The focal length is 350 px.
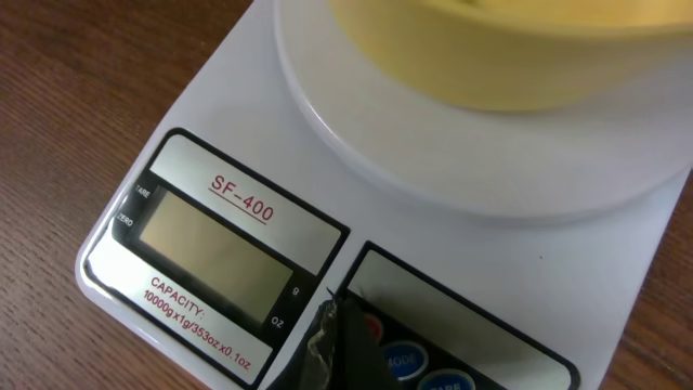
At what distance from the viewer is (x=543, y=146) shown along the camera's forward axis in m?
0.093

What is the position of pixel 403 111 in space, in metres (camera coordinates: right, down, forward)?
(0.016, -0.024, 0.098)

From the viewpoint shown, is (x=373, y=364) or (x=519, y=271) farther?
(x=519, y=271)

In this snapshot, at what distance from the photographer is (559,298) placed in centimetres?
9.8

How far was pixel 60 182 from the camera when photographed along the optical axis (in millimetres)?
135

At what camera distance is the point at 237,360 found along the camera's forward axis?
0.103 metres

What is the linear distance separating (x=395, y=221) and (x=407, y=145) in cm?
2.3

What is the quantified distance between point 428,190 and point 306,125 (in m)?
0.044

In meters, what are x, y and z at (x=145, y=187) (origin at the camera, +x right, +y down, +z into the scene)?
(-0.065, -0.003, 0.113)

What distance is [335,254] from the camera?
104 millimetres

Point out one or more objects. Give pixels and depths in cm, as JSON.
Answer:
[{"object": "grey display", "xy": [211, 255], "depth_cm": 10.8}]

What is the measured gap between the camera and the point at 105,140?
139 millimetres

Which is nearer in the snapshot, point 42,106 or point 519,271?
point 519,271

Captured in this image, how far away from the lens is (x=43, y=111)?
0.469 feet

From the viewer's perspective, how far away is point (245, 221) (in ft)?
0.356

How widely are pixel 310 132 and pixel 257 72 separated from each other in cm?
2.9

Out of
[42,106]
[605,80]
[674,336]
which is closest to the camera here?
[605,80]
